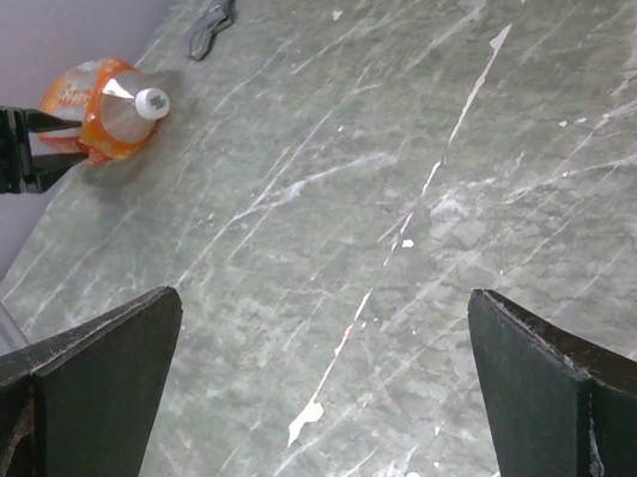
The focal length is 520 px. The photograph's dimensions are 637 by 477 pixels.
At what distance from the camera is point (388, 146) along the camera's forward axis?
15.16 inches

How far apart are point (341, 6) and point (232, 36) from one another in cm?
14.9

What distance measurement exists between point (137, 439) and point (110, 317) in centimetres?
3.0

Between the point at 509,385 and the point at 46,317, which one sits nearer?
the point at 509,385

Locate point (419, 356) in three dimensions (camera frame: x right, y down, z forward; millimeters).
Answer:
(61, 71, 307)

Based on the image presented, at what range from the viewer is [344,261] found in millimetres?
368

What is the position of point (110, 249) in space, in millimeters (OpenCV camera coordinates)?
(-215, 11, 550)

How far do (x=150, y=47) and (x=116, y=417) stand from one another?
26.23 inches

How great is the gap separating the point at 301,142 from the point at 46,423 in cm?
37.4

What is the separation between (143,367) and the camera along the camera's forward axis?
127mm

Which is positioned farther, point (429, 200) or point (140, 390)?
point (429, 200)

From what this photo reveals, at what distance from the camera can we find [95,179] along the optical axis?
0.631m

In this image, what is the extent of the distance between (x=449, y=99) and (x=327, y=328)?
0.604ft

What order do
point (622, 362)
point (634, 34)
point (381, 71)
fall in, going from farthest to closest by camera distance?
point (381, 71), point (634, 34), point (622, 362)

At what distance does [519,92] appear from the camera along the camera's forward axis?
0.338 m

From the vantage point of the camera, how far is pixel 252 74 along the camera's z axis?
525 mm

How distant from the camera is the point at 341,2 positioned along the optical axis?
0.487 metres

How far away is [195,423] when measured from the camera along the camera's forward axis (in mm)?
390

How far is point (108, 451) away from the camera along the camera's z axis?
0.357 ft

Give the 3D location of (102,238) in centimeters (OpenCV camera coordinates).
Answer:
(-23.1, 0.0, 56.9)

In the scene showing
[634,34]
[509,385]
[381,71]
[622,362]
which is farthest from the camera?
[381,71]

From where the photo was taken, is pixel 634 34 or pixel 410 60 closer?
pixel 634 34

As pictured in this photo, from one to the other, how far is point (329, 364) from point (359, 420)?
1.69 inches
